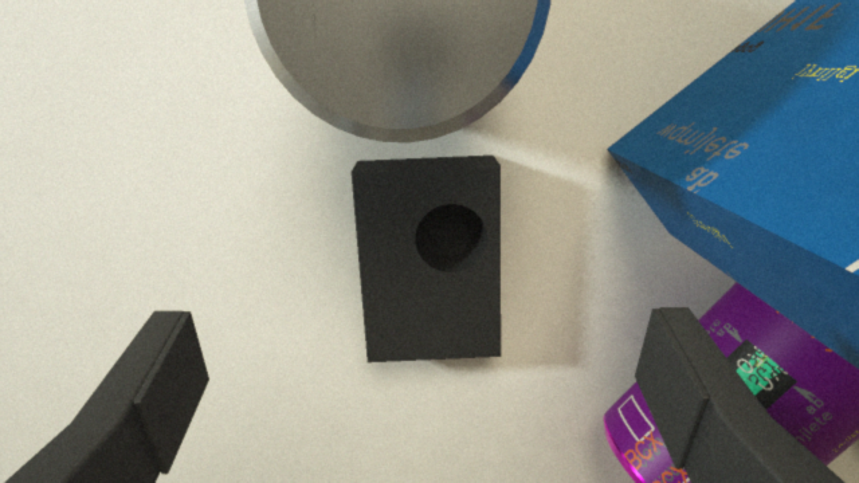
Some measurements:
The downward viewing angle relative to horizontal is 72 degrees.
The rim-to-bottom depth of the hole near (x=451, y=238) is 0.021 meters.
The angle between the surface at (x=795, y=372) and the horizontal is 37 degrees.
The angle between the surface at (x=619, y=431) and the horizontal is 85 degrees.
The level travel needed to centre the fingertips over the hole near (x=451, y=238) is 0.018 meters.
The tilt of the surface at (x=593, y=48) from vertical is 90 degrees.
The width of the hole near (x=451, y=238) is 0.031 meters.
